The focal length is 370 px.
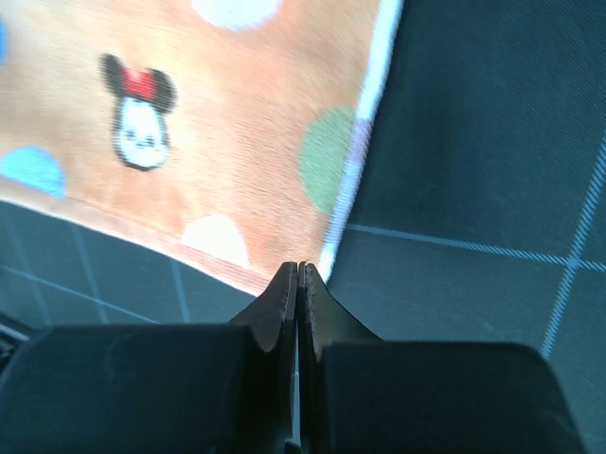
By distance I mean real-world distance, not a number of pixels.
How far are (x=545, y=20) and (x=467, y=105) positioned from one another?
32 millimetres

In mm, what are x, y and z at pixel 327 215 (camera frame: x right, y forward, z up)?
(11, 179, 5)

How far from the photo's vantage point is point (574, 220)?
13.1cm

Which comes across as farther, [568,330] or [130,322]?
[130,322]

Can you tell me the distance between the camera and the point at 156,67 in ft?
0.608

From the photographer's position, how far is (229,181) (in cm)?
19.6

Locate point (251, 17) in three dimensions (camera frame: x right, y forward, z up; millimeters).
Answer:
(-22, 154, 88)

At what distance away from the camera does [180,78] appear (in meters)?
0.183

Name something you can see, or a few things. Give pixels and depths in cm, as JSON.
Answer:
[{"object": "white hem", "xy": [365, 142], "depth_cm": 15.6}]

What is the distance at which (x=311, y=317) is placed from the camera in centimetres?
9.0

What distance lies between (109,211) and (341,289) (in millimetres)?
159

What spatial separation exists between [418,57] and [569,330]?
123 mm

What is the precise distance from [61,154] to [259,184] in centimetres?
14.4

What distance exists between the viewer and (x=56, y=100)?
0.727 ft

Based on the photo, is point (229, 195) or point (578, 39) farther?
point (229, 195)

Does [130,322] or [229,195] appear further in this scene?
[130,322]

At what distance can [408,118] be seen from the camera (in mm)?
143

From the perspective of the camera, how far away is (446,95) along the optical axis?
0.134 meters
